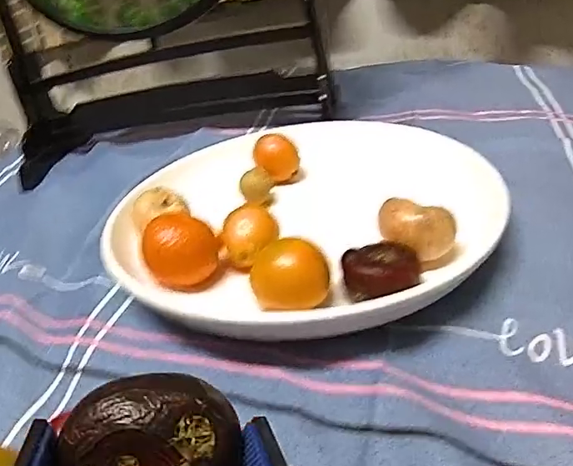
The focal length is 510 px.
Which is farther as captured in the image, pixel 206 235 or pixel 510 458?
pixel 206 235

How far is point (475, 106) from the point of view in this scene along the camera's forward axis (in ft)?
1.555

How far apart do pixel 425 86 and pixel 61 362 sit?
472mm

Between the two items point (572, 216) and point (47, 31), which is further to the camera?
point (47, 31)

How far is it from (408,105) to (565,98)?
0.171 m

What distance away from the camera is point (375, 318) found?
225 millimetres

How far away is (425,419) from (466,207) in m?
0.163

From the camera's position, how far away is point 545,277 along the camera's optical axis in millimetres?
261

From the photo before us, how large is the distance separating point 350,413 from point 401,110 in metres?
0.362

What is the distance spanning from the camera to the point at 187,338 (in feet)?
0.866

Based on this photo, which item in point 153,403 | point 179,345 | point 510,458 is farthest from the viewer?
point 179,345

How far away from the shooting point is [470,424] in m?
0.192

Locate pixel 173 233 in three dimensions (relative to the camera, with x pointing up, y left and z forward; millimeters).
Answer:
(0, 62, 279)

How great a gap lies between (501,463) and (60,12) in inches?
22.36

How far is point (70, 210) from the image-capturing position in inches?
16.26

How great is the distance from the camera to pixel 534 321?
0.235 m

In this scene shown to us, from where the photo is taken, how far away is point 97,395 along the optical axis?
0.108 metres

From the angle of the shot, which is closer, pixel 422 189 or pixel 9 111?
pixel 422 189

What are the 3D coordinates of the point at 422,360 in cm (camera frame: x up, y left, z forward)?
(-5.6, -6.5, 22.8)

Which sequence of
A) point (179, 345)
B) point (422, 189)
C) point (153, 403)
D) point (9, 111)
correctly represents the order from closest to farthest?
point (153, 403) → point (179, 345) → point (422, 189) → point (9, 111)

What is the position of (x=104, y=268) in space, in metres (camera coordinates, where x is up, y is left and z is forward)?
(-0.023, 0.123, 0.333)

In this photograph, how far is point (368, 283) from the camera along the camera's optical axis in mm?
244

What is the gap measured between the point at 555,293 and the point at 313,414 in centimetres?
14.7
